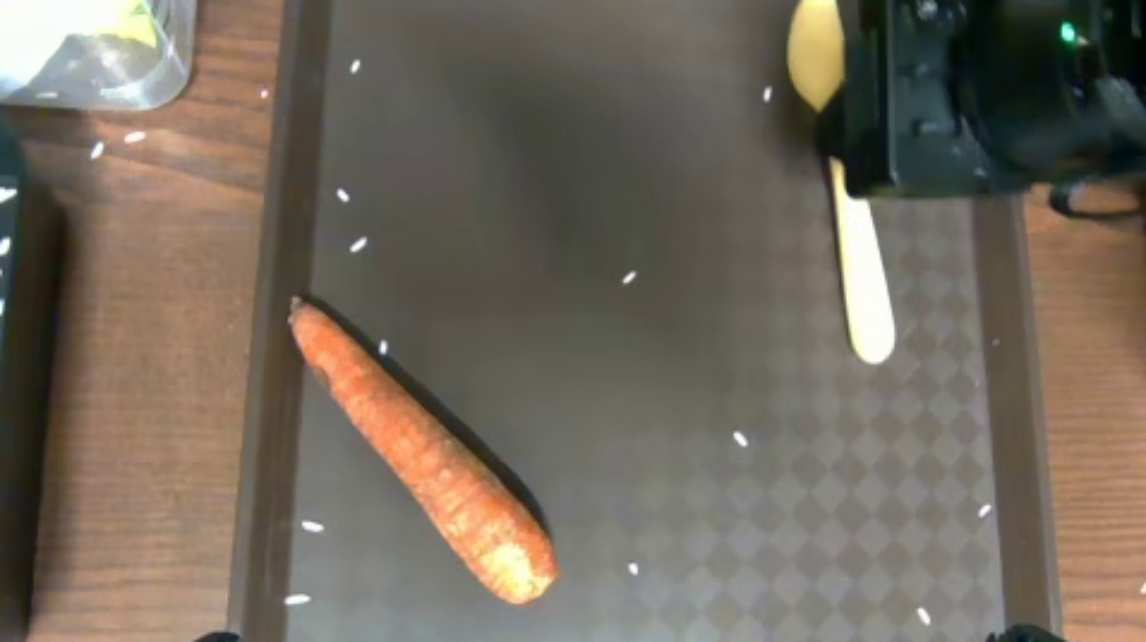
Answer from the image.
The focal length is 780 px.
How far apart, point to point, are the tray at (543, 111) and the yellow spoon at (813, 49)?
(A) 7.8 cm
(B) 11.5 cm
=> (B)
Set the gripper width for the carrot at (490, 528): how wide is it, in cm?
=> 2.1 cm
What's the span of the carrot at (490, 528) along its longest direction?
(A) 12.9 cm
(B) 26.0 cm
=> (A)
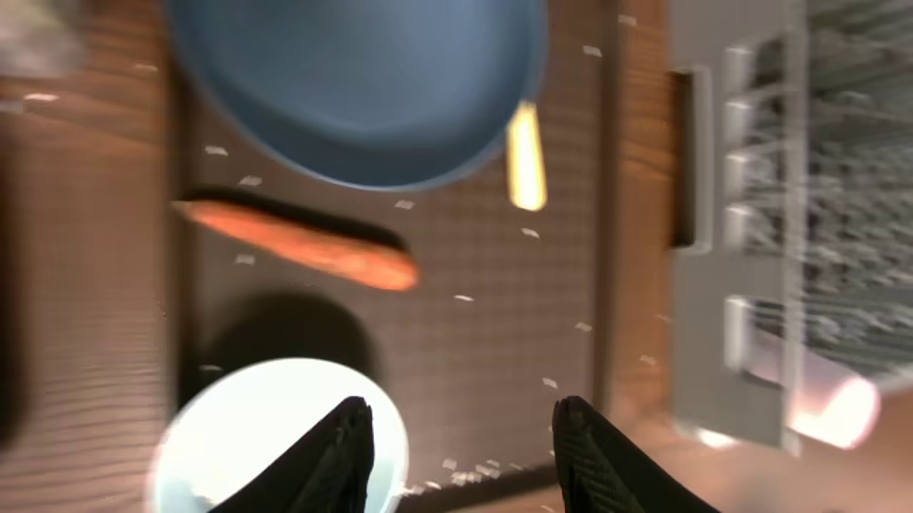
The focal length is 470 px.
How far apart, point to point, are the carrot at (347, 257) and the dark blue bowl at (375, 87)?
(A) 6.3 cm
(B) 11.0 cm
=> (B)
